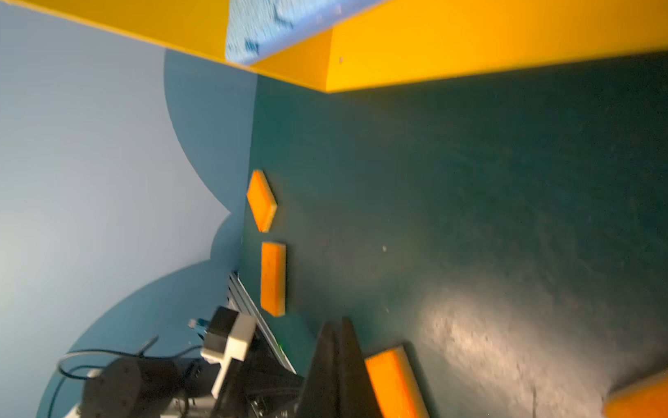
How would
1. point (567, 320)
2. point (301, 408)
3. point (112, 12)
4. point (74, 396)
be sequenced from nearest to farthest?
1. point (301, 408)
2. point (567, 320)
3. point (112, 12)
4. point (74, 396)

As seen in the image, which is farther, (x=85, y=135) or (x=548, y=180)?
(x=85, y=135)

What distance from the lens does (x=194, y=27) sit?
284 mm

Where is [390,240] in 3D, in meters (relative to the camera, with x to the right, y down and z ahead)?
(0.064, 0.031, 0.315)

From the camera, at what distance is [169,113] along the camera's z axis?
631mm

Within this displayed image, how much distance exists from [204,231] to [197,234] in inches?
0.70

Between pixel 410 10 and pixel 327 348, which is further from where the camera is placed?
pixel 410 10

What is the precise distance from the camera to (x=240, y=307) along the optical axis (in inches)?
29.11

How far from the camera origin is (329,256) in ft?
1.350

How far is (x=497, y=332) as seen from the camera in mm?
229

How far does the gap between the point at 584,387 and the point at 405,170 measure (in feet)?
0.646

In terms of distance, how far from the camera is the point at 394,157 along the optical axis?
306 mm

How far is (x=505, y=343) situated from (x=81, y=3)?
452mm

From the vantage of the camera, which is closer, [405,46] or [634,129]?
[634,129]

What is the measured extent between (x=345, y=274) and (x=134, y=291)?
61.0cm

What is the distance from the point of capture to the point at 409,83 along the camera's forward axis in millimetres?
286

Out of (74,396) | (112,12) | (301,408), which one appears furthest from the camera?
(74,396)

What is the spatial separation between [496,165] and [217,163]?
67.0 centimetres

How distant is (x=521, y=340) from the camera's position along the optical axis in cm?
21.6

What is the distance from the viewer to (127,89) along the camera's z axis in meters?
0.577

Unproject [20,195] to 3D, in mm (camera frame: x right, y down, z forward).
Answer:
(-621, -26, 540)

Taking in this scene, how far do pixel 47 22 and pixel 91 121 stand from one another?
0.177m

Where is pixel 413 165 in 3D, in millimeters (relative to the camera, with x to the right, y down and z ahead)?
(83, -44, 286)
